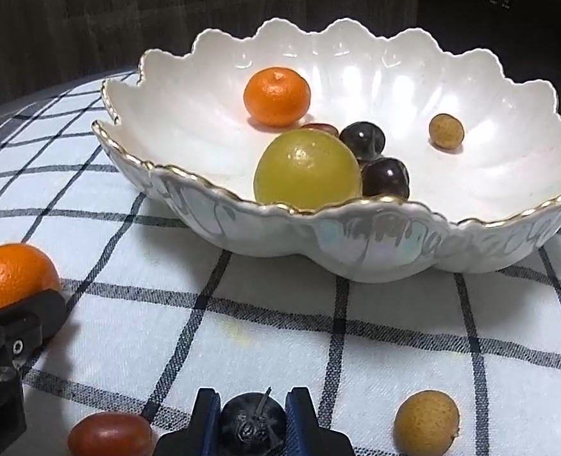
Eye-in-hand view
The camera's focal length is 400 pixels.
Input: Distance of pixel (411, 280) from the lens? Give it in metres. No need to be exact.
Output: The depth is 0.18 m.
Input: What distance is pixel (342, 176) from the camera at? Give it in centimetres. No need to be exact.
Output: Close to 16 cm.
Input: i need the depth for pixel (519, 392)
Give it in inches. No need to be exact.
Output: Roughly 5 in.
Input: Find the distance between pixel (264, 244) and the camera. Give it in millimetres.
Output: Depth: 135 mm.
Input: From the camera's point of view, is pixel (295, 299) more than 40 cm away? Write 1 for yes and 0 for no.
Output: 0
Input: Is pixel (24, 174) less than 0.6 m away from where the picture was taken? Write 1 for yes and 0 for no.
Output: 1
